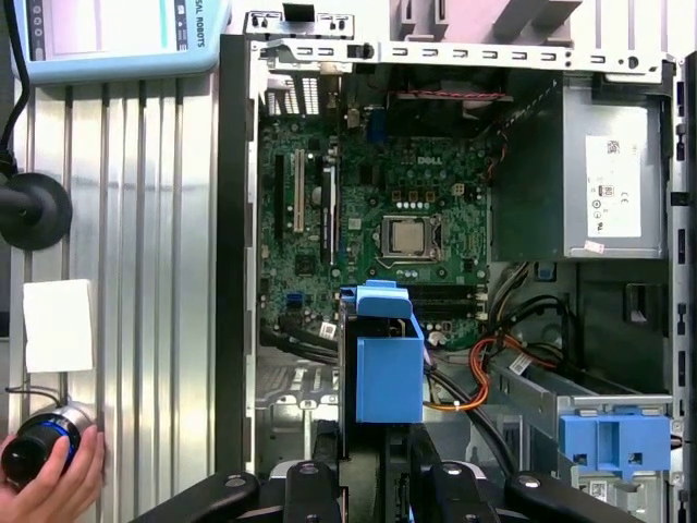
Side to side, the width of the white card at (x=57, y=305) is about 67 mm.
From where the picture was taken, the white card at (x=57, y=305) is about 456 mm away.
In real life, the white card at (x=57, y=305) is about 96 mm long.
